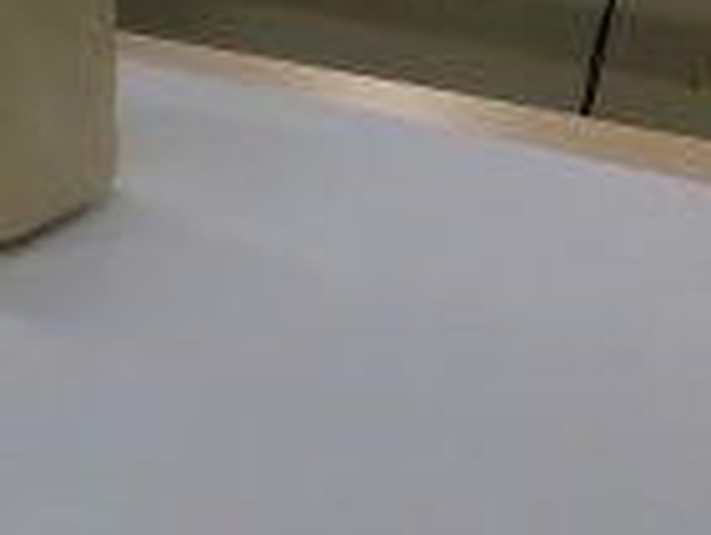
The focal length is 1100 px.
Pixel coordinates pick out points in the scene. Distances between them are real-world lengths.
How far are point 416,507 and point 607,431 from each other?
63mm

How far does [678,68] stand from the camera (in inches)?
59.51

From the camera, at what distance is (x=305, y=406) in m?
0.306

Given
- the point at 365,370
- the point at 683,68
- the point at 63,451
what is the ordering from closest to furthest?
the point at 63,451
the point at 365,370
the point at 683,68

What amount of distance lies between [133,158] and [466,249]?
14.7 cm

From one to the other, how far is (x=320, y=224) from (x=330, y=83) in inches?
8.54

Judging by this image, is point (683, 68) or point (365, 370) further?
point (683, 68)

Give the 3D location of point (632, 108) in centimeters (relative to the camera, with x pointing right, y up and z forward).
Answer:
(34.1, 19.8, 155.1)

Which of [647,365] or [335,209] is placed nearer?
[647,365]

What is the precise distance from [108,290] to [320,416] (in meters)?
0.096

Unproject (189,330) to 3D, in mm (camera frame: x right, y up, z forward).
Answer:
(-51, -19, 337)

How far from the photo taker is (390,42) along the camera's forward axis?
5.385 feet

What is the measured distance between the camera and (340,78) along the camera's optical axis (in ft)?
2.026

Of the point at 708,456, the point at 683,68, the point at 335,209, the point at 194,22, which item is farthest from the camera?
the point at 194,22

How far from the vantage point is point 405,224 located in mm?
412

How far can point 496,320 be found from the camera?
13.97 inches

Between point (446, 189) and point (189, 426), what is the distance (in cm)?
18.0

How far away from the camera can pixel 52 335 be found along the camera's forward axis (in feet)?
1.080

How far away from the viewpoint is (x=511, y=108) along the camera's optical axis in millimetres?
585

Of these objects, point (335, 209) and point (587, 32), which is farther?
point (587, 32)

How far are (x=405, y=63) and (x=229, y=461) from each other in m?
1.406

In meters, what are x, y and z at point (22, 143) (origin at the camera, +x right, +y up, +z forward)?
(-0.112, 0.043, 0.362)

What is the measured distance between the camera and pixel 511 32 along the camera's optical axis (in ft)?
5.140
